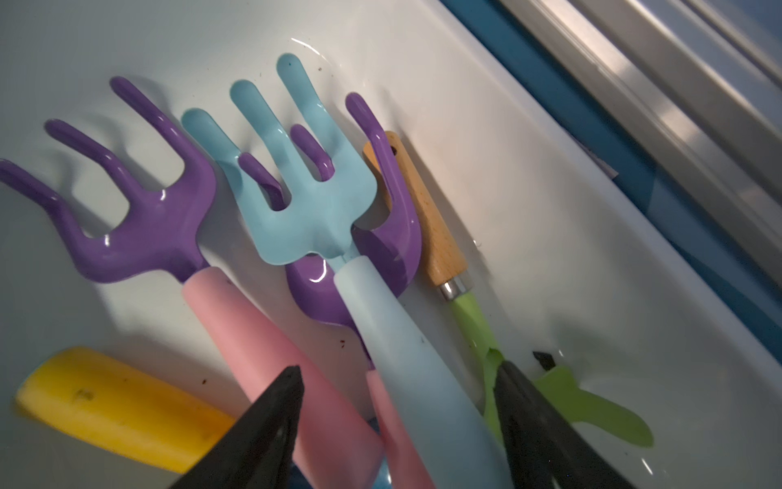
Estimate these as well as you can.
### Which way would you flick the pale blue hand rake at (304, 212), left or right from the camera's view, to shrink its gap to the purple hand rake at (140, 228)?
left

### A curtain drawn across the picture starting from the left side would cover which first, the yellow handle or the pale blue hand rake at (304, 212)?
the yellow handle

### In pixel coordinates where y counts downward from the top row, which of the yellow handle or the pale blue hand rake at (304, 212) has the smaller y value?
the pale blue hand rake

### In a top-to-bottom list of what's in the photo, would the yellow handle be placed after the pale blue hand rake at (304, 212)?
yes

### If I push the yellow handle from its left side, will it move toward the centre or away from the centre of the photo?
toward the centre

